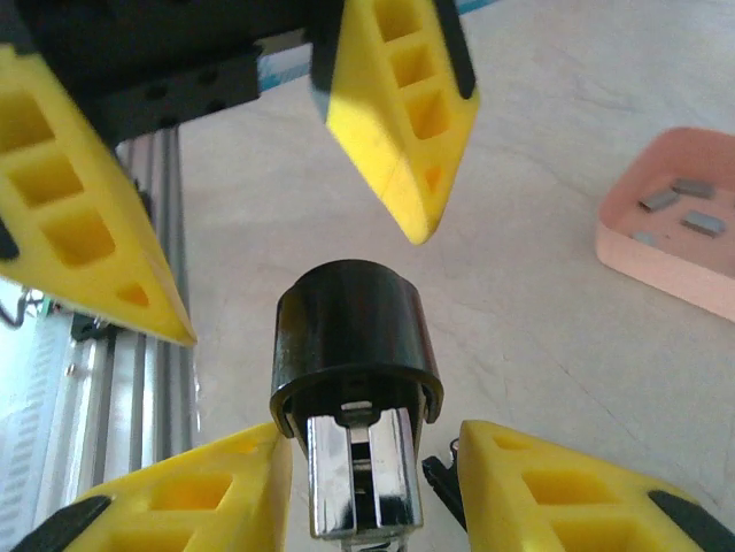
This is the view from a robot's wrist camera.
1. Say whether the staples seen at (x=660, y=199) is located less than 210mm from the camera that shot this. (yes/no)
no
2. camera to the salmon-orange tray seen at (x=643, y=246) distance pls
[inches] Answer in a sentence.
The range from the camera to the salmon-orange tray seen at (x=643, y=246) is 11.4in.
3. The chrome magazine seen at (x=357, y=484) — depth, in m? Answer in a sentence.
The camera is separated from the chrome magazine seen at (x=357, y=484) by 0.064m.
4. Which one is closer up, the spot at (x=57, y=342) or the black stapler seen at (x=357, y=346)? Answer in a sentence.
Comparing the spot at (x=57, y=342) and the black stapler seen at (x=357, y=346), the smaller distance from the camera belongs to the black stapler seen at (x=357, y=346).
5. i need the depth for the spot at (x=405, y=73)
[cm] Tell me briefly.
The spot at (x=405, y=73) sits 11.1cm from the camera.
